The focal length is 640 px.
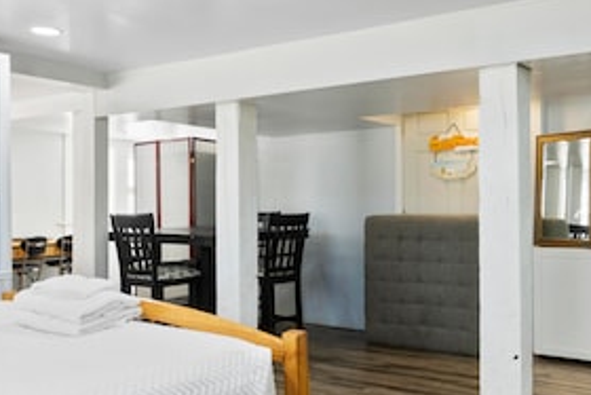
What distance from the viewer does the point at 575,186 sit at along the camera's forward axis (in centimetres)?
500

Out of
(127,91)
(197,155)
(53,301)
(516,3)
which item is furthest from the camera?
(197,155)

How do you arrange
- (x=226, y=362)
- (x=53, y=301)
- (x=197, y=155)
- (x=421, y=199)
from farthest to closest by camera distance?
1. (x=197, y=155)
2. (x=421, y=199)
3. (x=53, y=301)
4. (x=226, y=362)

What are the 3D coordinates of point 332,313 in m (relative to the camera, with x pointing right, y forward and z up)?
(0.37, 6.54, -1.19)

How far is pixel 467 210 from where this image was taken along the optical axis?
5780 millimetres

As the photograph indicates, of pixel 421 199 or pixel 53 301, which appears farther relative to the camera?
pixel 421 199

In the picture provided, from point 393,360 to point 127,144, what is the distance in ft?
16.3

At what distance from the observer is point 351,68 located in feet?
12.6

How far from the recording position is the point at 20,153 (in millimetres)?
7575

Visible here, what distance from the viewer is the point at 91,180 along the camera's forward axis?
5.00 m

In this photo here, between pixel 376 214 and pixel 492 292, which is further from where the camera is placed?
pixel 376 214

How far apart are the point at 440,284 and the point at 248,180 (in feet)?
6.33

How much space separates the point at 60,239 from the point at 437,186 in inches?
181

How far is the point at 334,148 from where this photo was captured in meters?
6.59

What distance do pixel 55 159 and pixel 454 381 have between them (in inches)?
224

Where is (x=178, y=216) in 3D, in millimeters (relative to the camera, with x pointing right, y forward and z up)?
(-1467, 8037, -241)

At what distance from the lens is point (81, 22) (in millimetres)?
3597

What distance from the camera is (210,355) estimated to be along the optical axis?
6.52ft

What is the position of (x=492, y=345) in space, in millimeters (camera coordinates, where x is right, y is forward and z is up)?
(1046, 3416, -786)

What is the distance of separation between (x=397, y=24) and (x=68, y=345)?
2.50 meters

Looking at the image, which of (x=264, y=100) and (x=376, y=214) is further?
(x=376, y=214)

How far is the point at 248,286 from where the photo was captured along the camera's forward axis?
4.47 meters

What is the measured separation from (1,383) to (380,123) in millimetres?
4885
